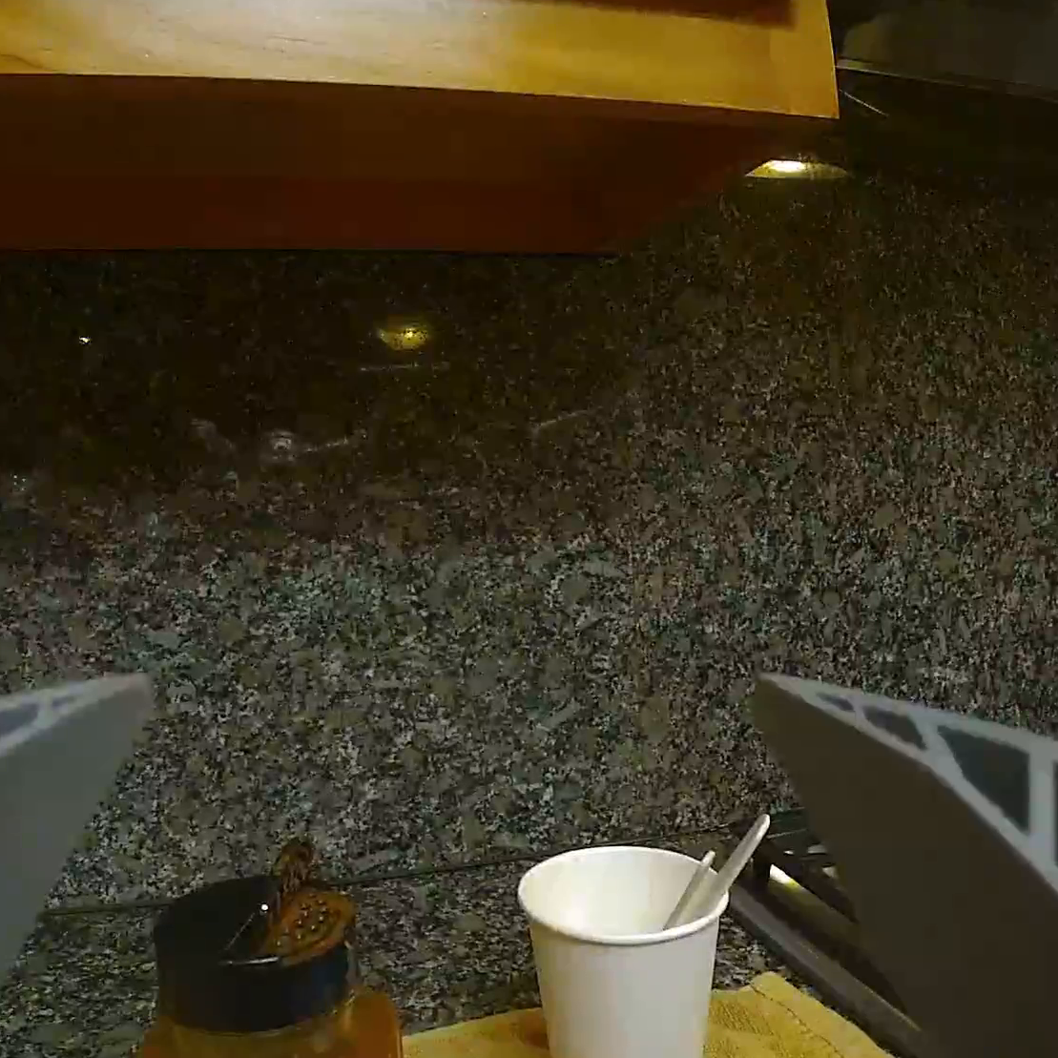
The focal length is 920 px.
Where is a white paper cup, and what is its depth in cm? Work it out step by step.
Location: (623, 978)
Edge pixels: (544, 1014), (710, 984)
Size in the image = √((710 - 544)² + (1014 - 984)²) = 169 px
True size ≈ 6.8 cm
Distance = focal length × true size / size in the image = 920 × 6.8 / 169 = 37.0 cm
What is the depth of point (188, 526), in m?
0.633
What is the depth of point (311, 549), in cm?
65.1
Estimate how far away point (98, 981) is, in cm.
51.5
